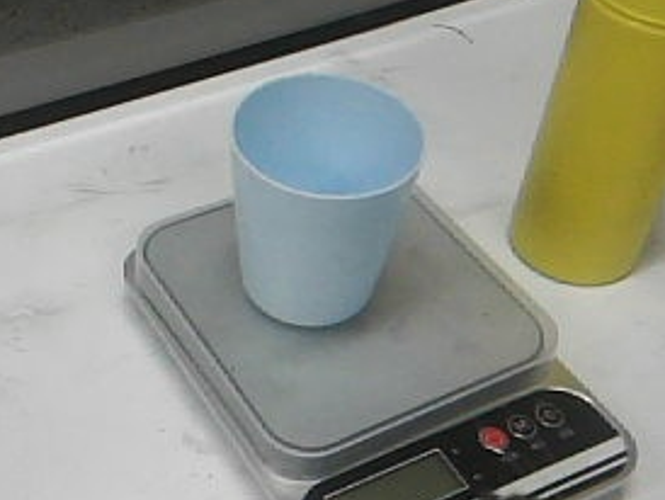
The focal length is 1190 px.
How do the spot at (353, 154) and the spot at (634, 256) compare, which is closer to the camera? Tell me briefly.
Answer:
The spot at (353, 154), I think.
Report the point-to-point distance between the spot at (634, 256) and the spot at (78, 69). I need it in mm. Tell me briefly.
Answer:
roughly 300 millimeters
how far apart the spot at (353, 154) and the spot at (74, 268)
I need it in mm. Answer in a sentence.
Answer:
They're about 156 millimeters apart.
